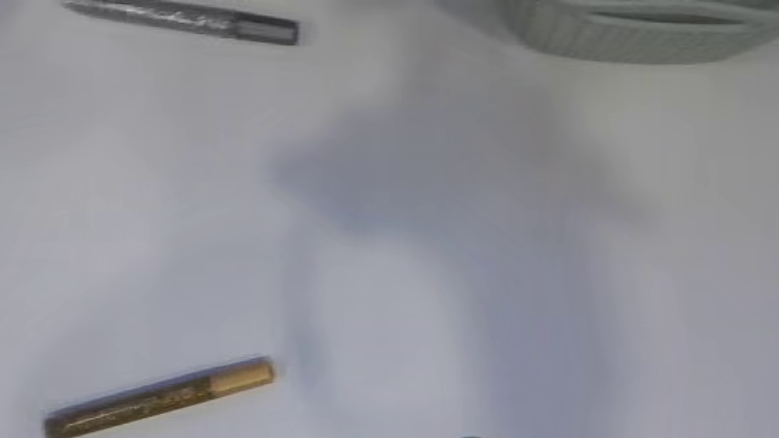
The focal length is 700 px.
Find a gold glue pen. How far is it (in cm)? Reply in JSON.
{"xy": [78, 420], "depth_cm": 38.0}
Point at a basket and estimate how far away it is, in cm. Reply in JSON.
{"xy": [631, 31], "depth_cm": 30.0}
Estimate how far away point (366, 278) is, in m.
0.376
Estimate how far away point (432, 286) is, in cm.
37.2
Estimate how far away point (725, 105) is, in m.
0.360
